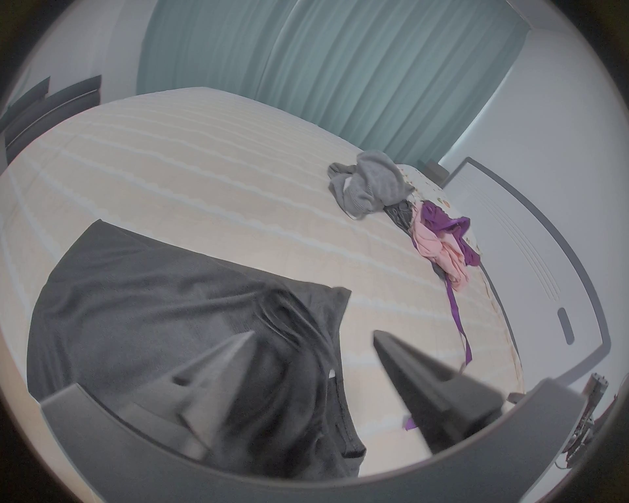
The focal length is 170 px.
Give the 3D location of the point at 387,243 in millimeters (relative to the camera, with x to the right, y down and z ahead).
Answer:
(158, -18, 349)

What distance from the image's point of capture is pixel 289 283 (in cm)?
17.9

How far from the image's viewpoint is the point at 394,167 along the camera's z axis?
0.37m

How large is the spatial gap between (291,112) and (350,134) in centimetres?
53.1

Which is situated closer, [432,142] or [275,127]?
[275,127]

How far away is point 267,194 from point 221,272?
173 millimetres

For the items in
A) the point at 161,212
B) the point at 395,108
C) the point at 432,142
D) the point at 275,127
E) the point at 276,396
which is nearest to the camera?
the point at 276,396

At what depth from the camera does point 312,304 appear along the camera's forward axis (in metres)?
0.17

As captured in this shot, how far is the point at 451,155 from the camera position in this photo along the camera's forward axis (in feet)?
3.63

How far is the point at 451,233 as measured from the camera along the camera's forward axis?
1.208ft

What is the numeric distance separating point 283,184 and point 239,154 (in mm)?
129

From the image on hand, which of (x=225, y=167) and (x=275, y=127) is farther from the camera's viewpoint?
(x=275, y=127)

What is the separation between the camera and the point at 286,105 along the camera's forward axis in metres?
1.11

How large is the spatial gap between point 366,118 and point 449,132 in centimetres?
77.6

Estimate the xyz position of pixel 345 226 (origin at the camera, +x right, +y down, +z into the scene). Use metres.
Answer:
(0.059, -0.048, 0.313)

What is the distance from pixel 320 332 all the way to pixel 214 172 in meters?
0.29

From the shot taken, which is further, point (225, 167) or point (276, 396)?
point (225, 167)

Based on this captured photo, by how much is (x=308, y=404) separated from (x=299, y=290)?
108 millimetres

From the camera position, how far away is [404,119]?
107.1 cm

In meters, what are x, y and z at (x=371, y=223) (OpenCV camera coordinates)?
(0.130, -0.063, 0.371)

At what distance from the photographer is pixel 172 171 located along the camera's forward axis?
209 mm

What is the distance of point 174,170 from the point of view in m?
0.21

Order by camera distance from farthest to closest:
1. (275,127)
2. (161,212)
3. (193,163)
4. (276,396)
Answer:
1. (275,127)
2. (193,163)
3. (161,212)
4. (276,396)
